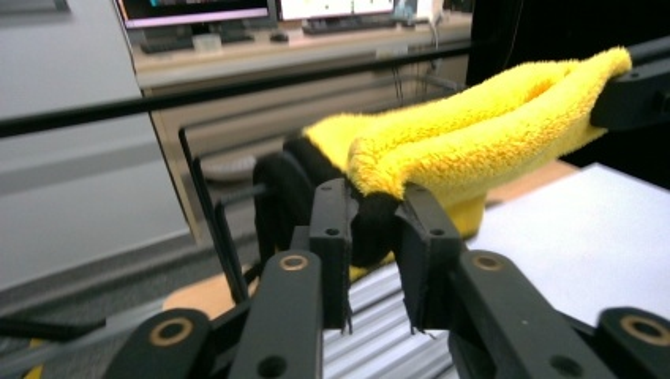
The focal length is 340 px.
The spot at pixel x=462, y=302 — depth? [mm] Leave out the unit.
64
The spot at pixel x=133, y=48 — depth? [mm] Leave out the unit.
1359
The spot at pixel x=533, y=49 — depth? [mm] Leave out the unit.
1408
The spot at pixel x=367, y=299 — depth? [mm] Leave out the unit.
426
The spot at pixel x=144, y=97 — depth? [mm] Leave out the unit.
894
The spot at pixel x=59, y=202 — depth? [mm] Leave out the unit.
1162
